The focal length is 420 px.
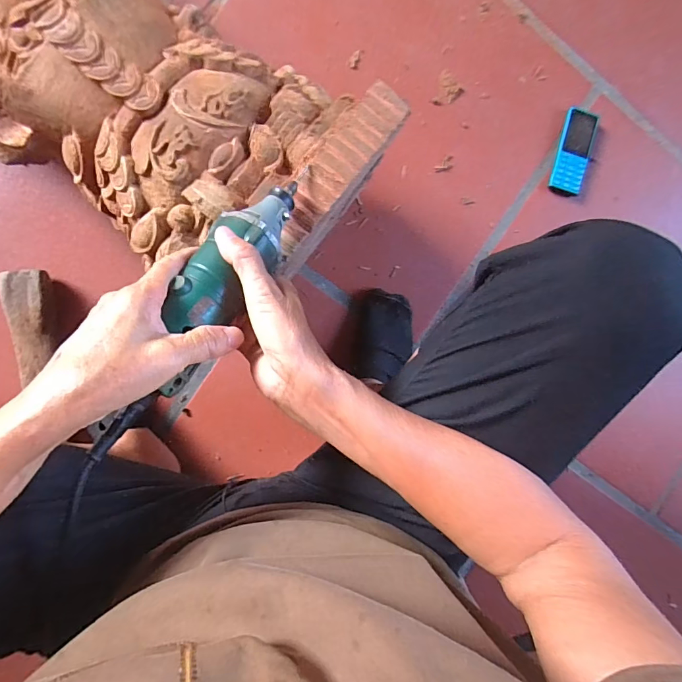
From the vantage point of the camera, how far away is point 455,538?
30.1 cm

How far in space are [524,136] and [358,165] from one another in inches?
16.02

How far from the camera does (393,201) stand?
624mm

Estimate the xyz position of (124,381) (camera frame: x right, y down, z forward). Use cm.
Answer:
(-12.7, 2.4, 24.4)

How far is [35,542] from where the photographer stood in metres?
0.301

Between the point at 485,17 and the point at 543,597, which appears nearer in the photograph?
the point at 543,597

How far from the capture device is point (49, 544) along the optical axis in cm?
30.5

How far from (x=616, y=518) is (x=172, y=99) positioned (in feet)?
3.055

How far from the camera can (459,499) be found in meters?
0.286

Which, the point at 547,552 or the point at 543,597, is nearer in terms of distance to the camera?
the point at 543,597

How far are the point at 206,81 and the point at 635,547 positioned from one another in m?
0.967

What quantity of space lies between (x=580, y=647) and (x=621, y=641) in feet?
0.063

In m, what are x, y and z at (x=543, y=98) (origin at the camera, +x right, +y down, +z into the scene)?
(0.320, -0.382, 0.656)

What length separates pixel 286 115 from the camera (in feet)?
1.291

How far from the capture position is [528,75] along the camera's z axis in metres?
0.651

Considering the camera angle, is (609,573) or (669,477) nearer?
(609,573)

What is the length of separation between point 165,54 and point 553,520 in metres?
0.519

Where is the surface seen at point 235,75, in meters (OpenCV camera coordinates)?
(-0.101, -0.255, 0.400)

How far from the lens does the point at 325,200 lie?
0.390 m

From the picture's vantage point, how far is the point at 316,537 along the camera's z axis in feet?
1.011

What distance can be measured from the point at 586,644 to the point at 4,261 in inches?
27.61

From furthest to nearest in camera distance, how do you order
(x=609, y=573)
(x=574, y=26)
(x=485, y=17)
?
(x=574, y=26) > (x=485, y=17) > (x=609, y=573)

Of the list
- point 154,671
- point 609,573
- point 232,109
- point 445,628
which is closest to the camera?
point 154,671
